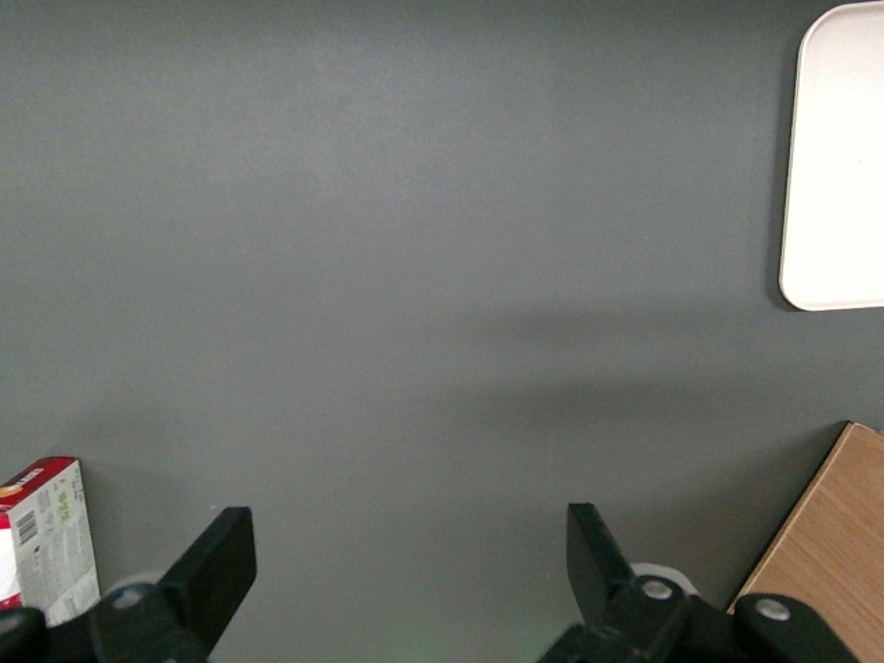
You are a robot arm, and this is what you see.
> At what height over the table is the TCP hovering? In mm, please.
382
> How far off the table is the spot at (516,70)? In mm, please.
0
